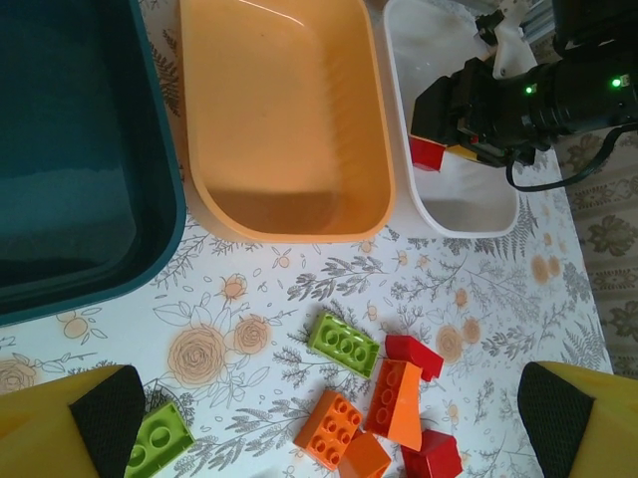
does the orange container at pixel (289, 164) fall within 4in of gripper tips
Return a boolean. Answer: false
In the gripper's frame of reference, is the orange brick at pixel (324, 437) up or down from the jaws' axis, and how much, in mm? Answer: down by 189mm
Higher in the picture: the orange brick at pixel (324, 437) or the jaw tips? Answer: the jaw tips
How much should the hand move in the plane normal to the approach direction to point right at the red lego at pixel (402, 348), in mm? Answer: right by 68mm and down by 165mm
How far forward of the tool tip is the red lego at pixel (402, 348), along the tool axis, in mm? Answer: 198mm
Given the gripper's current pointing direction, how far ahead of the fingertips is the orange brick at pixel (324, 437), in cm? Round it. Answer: 13cm
